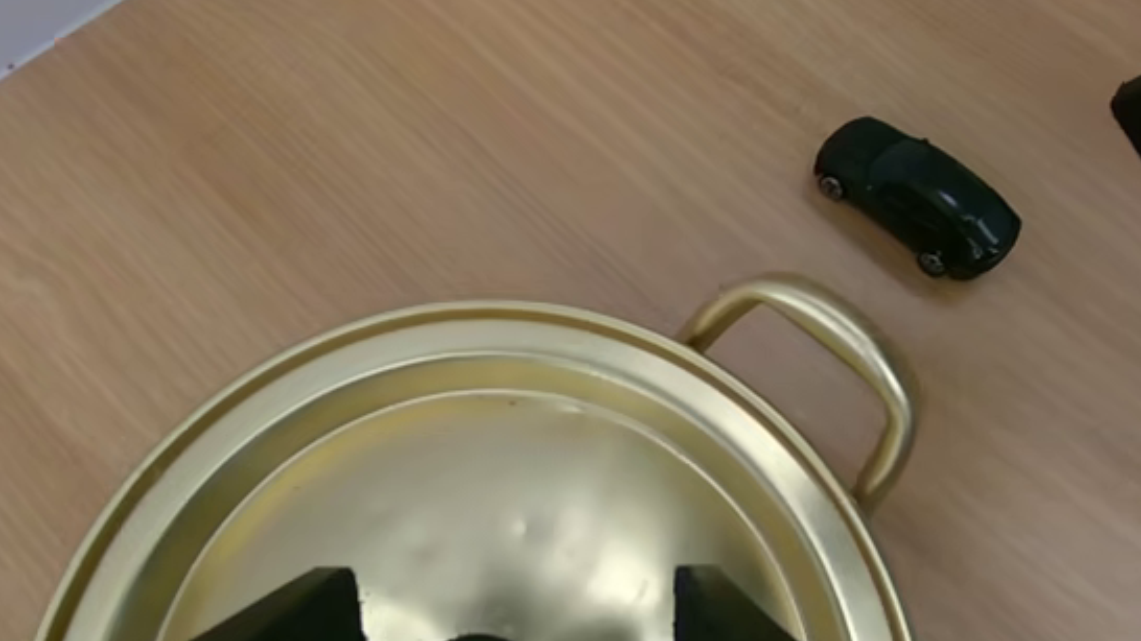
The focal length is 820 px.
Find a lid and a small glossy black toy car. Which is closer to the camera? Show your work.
Lid: pixel (513, 468), depth: about 17.4 cm
Small glossy black toy car: pixel (958, 228), depth: about 24.8 cm
Comparison: 17.4 < 24.8
Closer: lid
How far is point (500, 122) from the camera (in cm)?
28.8
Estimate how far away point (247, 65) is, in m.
0.30
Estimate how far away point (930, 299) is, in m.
0.26
